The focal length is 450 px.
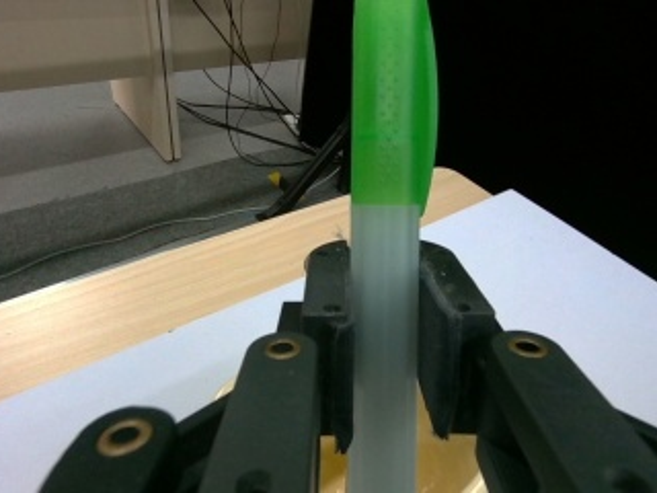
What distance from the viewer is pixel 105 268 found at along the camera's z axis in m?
1.246

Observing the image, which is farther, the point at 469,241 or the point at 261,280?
the point at 469,241

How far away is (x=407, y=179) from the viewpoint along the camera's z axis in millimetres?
88

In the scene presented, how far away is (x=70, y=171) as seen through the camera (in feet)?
5.098

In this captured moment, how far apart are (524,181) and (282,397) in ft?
3.687

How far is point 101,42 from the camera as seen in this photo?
1328 mm

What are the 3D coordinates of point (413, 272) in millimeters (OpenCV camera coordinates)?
(17, 5, 91)

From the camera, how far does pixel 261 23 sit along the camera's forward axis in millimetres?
1578

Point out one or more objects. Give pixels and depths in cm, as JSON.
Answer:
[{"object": "pale shaft", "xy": [384, 339], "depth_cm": 8.9}]

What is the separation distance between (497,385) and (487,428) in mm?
11

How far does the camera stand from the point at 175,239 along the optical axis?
4.503 ft

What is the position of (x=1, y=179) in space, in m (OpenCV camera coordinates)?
(-1.072, -0.219, 1.470)

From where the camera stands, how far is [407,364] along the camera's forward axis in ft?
0.293

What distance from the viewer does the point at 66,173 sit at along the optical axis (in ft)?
5.065

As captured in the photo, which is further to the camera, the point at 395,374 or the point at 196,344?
the point at 196,344

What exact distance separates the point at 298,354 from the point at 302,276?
1.061ft

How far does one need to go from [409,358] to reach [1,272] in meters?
1.400

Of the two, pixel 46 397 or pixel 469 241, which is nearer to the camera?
pixel 46 397
